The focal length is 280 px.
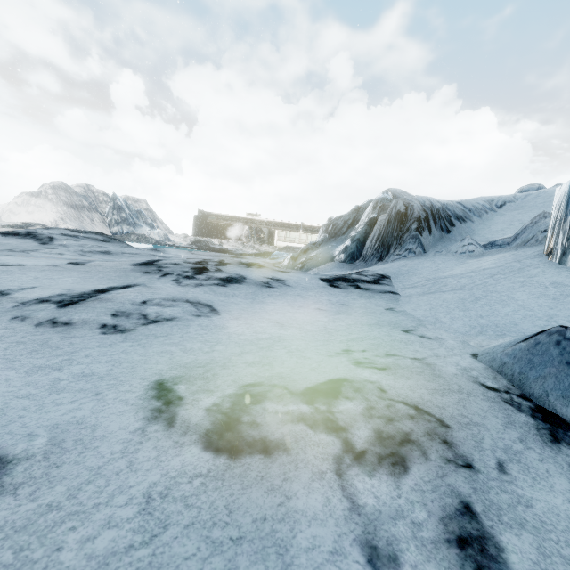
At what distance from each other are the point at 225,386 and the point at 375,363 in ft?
3.70

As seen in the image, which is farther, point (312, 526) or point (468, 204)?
point (468, 204)

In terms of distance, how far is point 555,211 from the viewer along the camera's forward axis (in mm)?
5512

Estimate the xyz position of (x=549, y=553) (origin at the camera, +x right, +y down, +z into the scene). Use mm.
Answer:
(832, 843, 895)

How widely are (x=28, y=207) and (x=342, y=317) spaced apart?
3420cm

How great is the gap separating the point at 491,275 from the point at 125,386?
615 cm

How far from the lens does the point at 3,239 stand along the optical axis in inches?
382

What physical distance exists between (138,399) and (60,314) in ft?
5.68

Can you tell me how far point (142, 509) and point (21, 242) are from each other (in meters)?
12.2

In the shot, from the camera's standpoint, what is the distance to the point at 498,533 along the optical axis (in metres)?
0.92

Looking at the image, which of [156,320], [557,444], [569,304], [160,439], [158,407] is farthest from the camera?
[569,304]

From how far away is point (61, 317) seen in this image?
2.50 m

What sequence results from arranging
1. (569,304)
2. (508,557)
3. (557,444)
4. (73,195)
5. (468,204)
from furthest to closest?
(73,195) → (468,204) → (569,304) → (557,444) → (508,557)

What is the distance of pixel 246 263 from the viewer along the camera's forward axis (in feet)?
23.2

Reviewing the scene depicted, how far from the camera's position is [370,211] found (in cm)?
1313

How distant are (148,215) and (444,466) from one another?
153ft

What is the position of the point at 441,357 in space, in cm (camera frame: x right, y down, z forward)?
(134, 62, 244)

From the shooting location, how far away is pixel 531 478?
1205 millimetres

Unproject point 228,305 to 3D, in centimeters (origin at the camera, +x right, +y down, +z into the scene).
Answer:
(-72, 26, 364)

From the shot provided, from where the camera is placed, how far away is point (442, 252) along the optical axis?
27.5 ft

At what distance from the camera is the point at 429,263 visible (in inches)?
302

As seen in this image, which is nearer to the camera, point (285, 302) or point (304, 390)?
point (304, 390)

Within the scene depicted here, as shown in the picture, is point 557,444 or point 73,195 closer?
point 557,444
